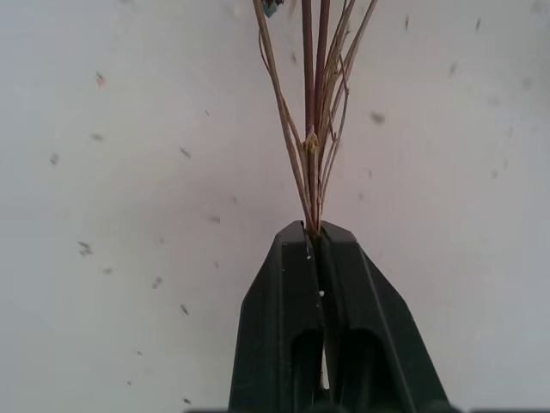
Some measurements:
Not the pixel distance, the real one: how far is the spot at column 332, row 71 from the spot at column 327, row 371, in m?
0.077 m
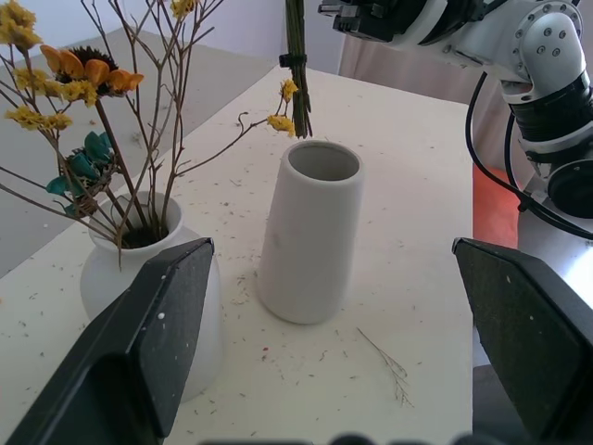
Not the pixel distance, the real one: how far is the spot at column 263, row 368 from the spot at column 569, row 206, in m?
0.294 m
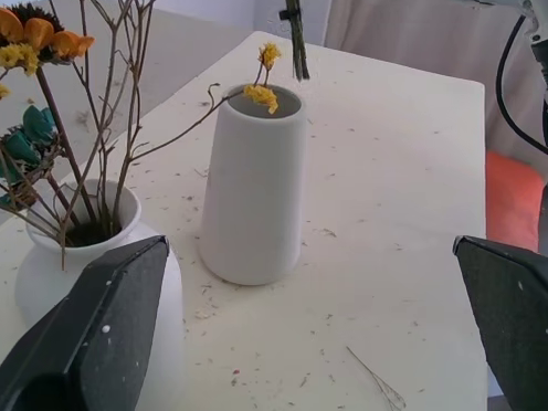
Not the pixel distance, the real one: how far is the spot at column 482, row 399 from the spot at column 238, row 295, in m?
0.182 m
